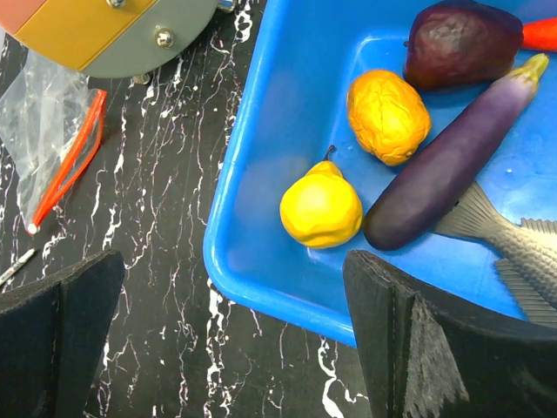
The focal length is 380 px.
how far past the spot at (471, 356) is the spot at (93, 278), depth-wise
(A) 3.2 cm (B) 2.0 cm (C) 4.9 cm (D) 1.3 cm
(C) 4.9 cm
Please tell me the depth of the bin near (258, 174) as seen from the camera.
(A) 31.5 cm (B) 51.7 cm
(A) 31.5 cm
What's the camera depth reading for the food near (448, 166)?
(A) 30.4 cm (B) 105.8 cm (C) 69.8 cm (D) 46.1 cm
(A) 30.4 cm
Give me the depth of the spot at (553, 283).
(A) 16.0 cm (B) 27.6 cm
(B) 27.6 cm
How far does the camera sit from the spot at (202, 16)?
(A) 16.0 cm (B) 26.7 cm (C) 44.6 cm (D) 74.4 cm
(C) 44.6 cm
